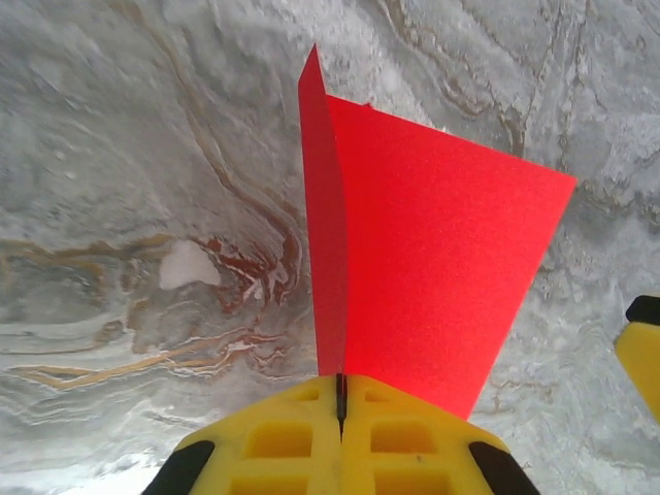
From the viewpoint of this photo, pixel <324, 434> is 66 millimetres away.
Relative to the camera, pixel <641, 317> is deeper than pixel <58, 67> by 89 millimetres.
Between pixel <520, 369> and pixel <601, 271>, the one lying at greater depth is pixel <601, 271>.
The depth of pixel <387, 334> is 104 millimetres.
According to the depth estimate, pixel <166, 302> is 145 millimetres from the camera.
